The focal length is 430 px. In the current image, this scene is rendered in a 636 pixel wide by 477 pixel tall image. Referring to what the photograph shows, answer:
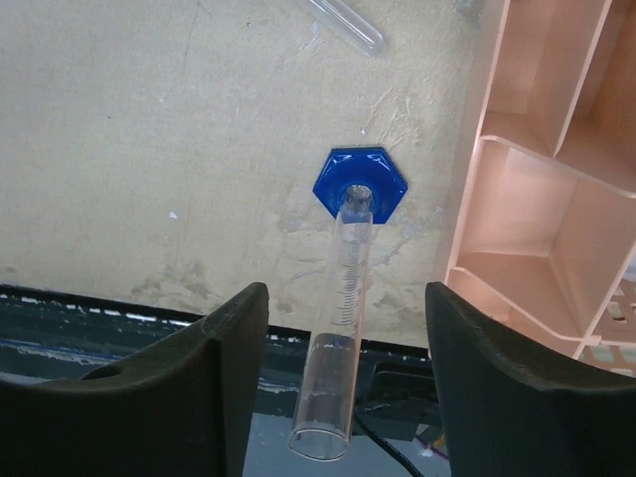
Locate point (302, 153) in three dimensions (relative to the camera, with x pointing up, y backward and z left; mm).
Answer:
(51, -262, 9)

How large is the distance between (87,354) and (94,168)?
203 millimetres

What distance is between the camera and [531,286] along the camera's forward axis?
8.87 inches

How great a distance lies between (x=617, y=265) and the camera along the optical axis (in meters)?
0.173

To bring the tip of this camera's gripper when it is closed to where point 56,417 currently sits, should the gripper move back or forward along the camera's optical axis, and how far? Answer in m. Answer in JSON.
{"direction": "back", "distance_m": 0.100}

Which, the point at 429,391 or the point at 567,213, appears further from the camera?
the point at 429,391

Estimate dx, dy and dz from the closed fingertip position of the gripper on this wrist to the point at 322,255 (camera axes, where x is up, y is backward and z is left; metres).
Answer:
(0.005, -0.157, 0.006)

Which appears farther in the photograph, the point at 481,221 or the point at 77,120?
the point at 77,120

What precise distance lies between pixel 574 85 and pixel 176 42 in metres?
0.195

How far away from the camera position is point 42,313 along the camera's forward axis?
1.270 feet

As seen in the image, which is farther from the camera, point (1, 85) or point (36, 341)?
point (36, 341)

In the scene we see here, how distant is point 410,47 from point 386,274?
0.153m

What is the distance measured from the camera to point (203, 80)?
0.245 meters

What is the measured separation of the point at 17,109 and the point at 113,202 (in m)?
0.075

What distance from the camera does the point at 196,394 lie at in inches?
3.20

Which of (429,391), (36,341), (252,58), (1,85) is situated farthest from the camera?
(36,341)

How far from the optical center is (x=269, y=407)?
0.414m

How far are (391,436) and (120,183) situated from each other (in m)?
0.333

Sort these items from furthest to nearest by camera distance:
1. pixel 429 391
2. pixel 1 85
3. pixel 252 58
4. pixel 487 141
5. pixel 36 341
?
pixel 36 341 → pixel 429 391 → pixel 1 85 → pixel 252 58 → pixel 487 141

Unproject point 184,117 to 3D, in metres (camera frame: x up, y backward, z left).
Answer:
(0.071, -0.260, 0.078)

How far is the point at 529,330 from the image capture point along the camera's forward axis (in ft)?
0.855

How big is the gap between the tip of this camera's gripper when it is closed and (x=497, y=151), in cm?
12.0

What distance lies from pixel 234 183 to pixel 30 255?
0.190m

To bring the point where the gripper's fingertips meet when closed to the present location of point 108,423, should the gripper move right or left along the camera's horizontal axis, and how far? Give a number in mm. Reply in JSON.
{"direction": "left", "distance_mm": 35}

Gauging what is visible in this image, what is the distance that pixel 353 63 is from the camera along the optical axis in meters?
0.226

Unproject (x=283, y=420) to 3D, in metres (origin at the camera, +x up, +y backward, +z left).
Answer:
(-0.181, -0.427, 0.033)

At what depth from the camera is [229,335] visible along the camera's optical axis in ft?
0.334
